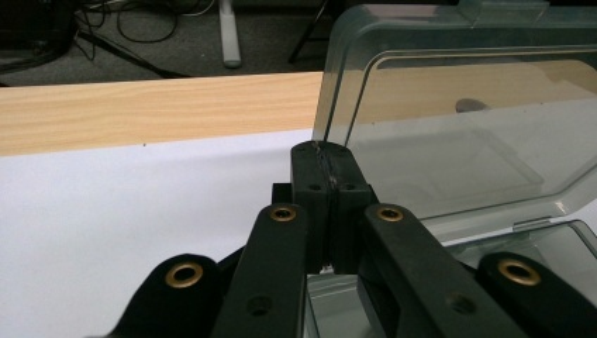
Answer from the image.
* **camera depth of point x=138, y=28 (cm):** 133.2
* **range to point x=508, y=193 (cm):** 20.5
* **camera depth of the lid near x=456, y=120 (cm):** 14.2
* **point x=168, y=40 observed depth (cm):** 132.3
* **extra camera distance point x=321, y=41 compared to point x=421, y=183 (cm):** 129.1
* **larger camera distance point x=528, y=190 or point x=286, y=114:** point x=286, y=114
